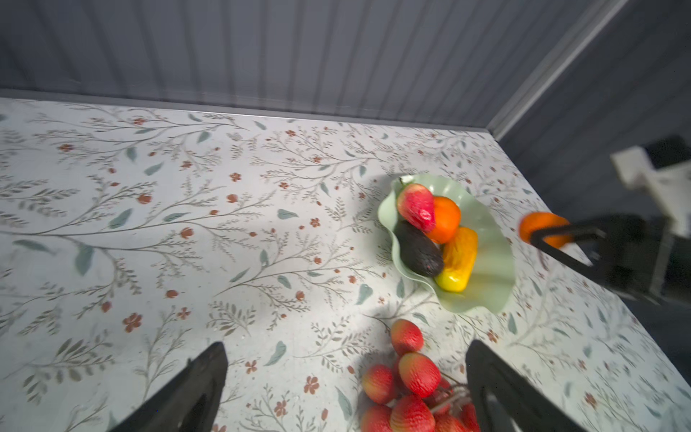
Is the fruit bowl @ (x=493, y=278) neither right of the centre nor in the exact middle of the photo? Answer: no
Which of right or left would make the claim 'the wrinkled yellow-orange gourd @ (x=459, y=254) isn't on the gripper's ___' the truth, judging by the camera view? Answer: left
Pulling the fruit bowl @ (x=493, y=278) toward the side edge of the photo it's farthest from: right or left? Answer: left
